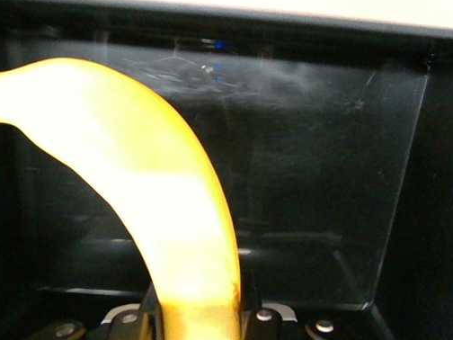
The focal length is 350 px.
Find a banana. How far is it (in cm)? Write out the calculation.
Position in the image: (163, 190)
Edge pixels: (21, 67), (237, 310)
Size in pixels = sqrt((237 - 21)**2 + (310 - 67)**2) = 325 px
Actual size ~ 11.5 cm
Distance = focal length * actual size / size in pixels = 350 * 11.5 / 325 = 12.4 cm
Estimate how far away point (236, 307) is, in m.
0.132
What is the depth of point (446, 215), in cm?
23.1
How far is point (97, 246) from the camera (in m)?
0.292
